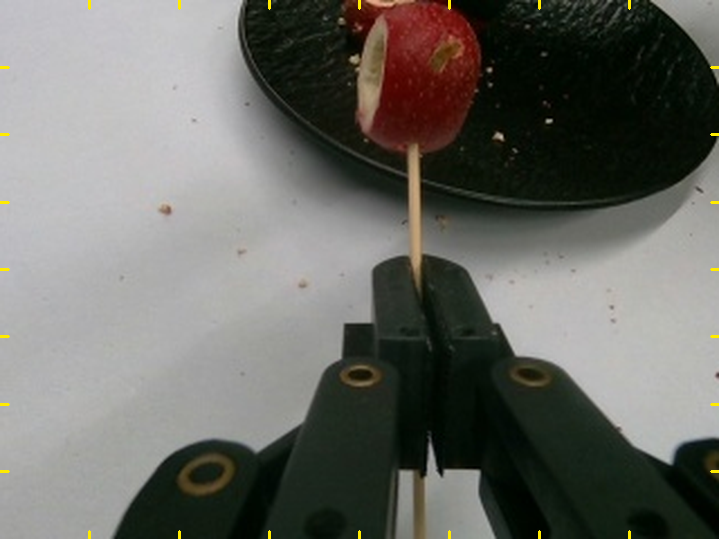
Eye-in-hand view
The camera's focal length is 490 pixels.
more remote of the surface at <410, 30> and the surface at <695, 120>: surface at <695, 120>
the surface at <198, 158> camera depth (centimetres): 18
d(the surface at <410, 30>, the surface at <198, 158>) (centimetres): 11
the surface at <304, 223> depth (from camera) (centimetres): 17
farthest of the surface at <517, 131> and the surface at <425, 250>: surface at <517, 131>
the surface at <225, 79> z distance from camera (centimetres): 21
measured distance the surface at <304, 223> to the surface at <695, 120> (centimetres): 16
